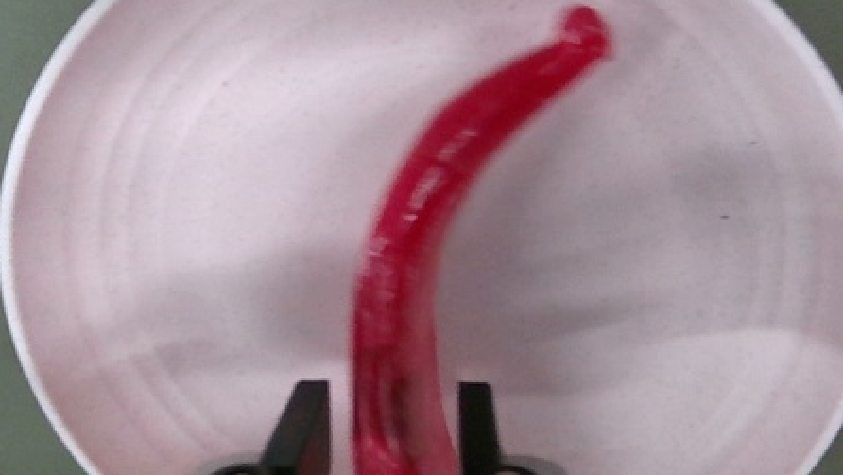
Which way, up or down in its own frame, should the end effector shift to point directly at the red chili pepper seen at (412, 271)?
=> up
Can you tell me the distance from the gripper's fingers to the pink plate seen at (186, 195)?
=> approx. 2.8 inches
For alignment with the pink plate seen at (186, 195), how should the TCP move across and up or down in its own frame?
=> 1.9 inches left; 2.0 inches up
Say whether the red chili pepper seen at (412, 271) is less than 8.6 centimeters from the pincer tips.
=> yes
